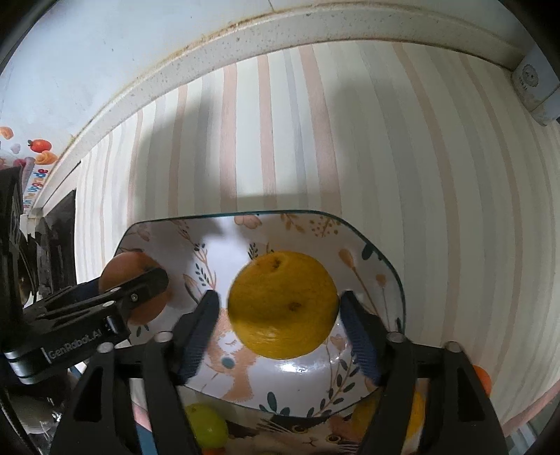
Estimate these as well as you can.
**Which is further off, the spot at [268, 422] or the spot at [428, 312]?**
the spot at [268, 422]

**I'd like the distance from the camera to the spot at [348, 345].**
5.4 inches

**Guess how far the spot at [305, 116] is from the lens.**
6.1 inches

